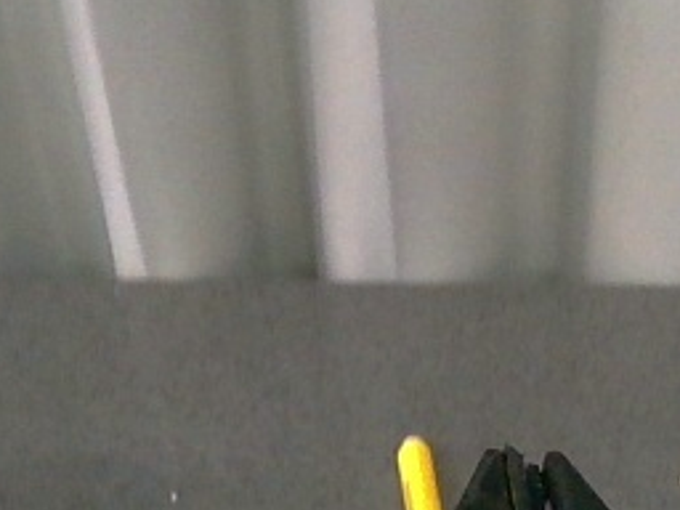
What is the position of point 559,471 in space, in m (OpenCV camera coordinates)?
(0.019, 0.019, 0.093)

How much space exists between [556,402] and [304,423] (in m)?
0.130

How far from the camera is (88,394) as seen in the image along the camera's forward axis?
1.882 ft

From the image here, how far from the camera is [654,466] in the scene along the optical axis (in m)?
0.497

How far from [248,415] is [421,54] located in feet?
0.695

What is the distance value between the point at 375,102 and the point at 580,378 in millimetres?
186

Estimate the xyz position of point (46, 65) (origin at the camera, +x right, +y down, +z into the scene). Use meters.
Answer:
(-0.173, -0.113, 0.638)

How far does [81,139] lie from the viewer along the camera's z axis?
654mm

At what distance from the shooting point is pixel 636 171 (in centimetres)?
60.5

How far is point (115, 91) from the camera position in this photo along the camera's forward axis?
590 millimetres

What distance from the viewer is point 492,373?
22.29 inches

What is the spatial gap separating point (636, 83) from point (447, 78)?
0.104 m

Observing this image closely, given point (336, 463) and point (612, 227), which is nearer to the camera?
point (336, 463)

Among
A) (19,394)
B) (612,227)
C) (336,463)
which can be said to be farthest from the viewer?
(612,227)

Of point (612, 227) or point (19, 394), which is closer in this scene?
point (19, 394)

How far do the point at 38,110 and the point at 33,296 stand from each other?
11.5 cm

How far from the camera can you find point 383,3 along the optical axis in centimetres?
54.4

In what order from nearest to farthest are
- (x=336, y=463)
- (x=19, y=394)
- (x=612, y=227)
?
(x=336, y=463), (x=19, y=394), (x=612, y=227)

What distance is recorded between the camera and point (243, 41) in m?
0.612

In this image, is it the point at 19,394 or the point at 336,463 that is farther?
the point at 19,394

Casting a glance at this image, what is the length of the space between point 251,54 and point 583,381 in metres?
0.265

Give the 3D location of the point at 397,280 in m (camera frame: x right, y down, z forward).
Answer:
(0.036, 0.015, 0.649)

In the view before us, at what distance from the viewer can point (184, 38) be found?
0.593 meters
